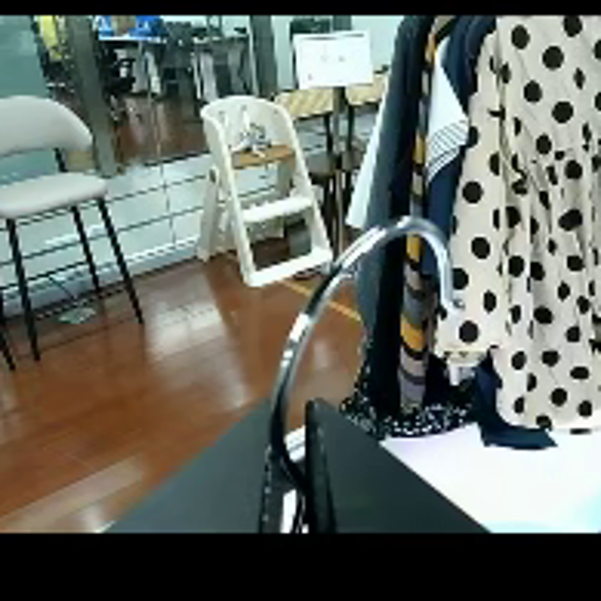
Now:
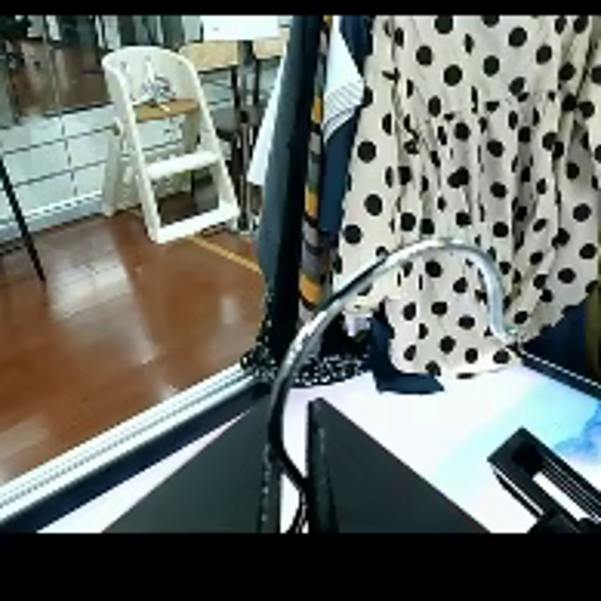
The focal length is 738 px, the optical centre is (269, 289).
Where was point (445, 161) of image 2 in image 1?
[556, 202]
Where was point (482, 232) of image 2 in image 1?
[596, 277]
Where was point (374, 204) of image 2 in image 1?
[481, 247]
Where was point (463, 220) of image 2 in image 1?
[576, 264]
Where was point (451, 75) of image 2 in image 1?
[561, 112]
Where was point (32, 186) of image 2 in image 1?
[131, 232]
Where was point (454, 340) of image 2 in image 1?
[566, 392]
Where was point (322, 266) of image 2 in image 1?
[424, 311]
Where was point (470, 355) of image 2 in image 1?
[583, 409]
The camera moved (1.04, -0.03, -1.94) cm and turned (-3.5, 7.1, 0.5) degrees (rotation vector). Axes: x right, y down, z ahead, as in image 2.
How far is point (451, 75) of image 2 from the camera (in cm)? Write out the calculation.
Match in image 1: (561, 112)
Lens distortion: small
With the camera's turn undone = (561, 112) rotated by (3.5, -7.1, -0.5) degrees = (462, 70)
Disparity in x = 462 − 451 = 11 px
Pixels from centre = 462 − 269 = 193 px
Depth = (focal length × move right − pixels from centre × move ahead) ÷ disparity = (738 × 1.04 − 193 × (-1.94)) ÷ 11 = (767.52 − (-374.42)) ÷ 11 = 1141.94 ÷ 11 = 103.8 cm
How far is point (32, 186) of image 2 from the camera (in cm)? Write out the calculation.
Match in image 1: (131, 232)
Lens distortion: small
With the camera's turn undone = (131, 232) rotated by (3.5, -7.1, -0.5) degrees = (32, 185)
Disparity in y = 185 − 186 = -1 px, too small to triangulate
Estimated depth ≈ 382.7 cm
